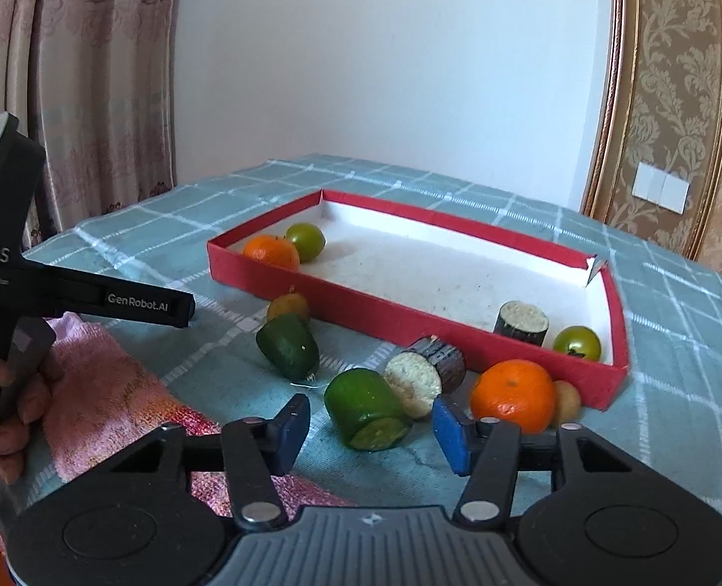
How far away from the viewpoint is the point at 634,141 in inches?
26.29

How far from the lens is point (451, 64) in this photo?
2.595 feet

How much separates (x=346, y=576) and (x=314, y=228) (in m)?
0.301

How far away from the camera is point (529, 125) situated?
80.8 centimetres

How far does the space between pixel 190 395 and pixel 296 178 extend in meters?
0.491

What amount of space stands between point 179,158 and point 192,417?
3.851 feet

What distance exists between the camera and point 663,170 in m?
0.671

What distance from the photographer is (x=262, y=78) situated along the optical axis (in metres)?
0.914

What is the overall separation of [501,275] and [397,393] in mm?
206

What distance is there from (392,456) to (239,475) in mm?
116

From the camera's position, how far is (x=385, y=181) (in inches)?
24.65

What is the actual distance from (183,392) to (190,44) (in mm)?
1175

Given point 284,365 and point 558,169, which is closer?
point 284,365

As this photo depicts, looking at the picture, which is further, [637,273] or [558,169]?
[558,169]

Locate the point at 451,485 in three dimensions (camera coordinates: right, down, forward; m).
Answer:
(0.042, 0.088, 0.152)

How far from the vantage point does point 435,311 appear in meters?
0.280

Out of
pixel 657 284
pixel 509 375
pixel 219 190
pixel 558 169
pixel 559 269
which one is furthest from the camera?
pixel 558 169

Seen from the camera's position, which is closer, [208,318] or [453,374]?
[453,374]

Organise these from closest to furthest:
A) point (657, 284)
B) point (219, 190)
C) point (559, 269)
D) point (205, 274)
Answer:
point (205, 274) < point (559, 269) < point (657, 284) < point (219, 190)

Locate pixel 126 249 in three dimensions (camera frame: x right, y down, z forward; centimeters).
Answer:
(-25.2, -5.0, 34.3)

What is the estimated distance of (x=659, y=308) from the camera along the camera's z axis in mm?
325

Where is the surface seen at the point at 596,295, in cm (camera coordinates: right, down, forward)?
(22.4, 0.0, 30.6)

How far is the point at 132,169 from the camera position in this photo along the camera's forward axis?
93.8 centimetres
